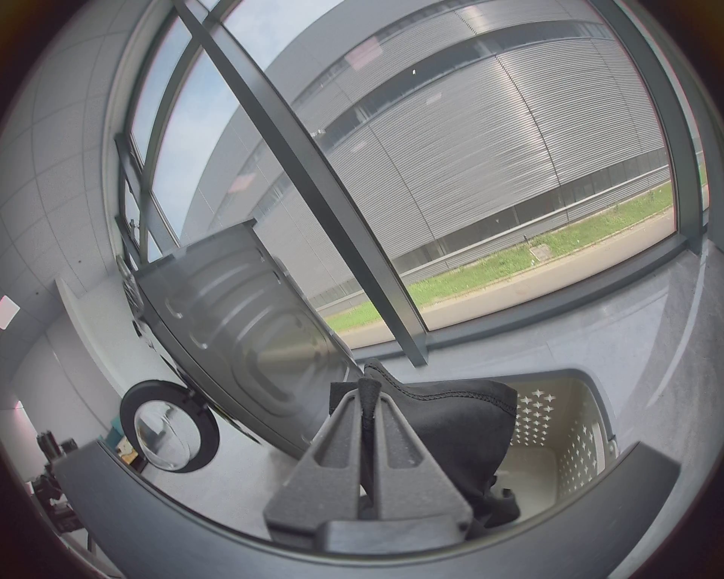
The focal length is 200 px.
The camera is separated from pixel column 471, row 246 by 62.9 cm.
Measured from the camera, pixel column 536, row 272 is 58.2 cm away.
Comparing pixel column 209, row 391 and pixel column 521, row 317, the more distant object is pixel column 521, row 317.
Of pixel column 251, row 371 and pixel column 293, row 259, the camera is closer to pixel column 251, row 371.
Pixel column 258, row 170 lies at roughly 72.6 cm from the camera.
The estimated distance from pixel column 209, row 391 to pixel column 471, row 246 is 85.6 cm.
